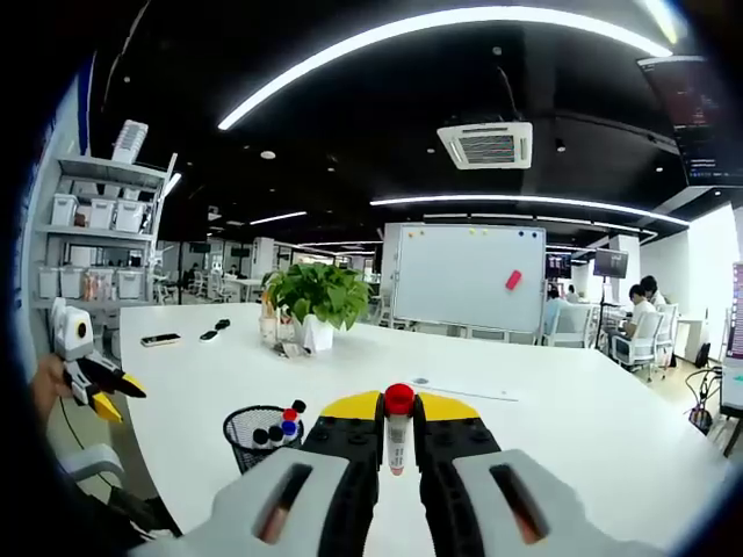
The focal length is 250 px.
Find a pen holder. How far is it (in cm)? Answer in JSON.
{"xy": [238, 426], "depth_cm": 19.9}
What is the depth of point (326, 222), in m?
4.889
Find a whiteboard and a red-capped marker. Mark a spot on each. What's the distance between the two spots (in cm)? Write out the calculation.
Whiteboard: pixel (455, 267), depth ≈ 138.8 cm
Red-capped marker: pixel (398, 397), depth ≈ 10.5 cm
Difference in the image plane ≈ 40.7 cm
Depth difference = 138.8 - 10.5 = 128.3 cm
Distance = √(difference in the image plane² + depth difference²) = √(40.7² + 128.3²) = 134.6 cm
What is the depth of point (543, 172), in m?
2.663
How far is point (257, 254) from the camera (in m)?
4.954
